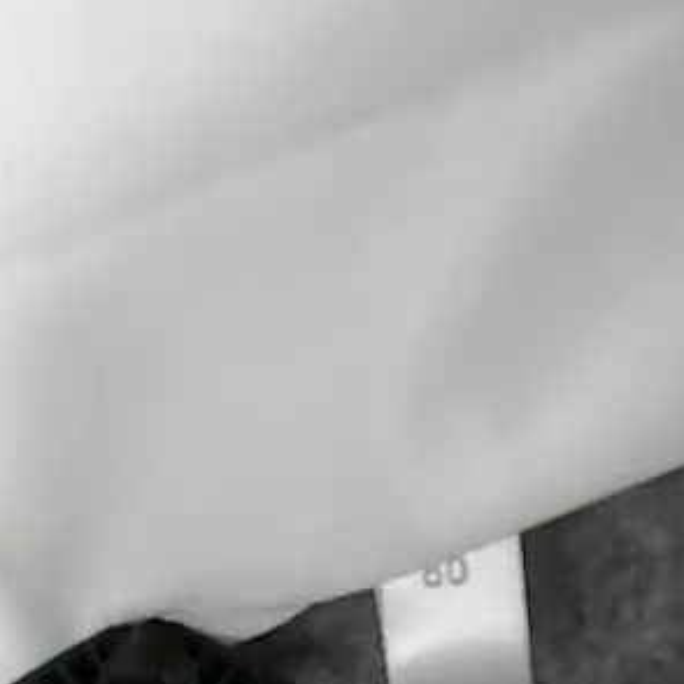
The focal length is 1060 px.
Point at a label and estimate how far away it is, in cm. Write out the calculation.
Position in the image: (452, 617)
Opposite edges: (383, 636), (527, 623)
Apparent size = √((527 − 383)² + (636 − 623)²) = 145 px
Real size ≈ 1.6 cm
Distance from the camera = focal length × real size / apparent size = 1060 × 1.6 / 145 = 11.7 cm
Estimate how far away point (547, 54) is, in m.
0.100
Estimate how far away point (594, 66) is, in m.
0.100
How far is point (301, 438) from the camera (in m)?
0.113
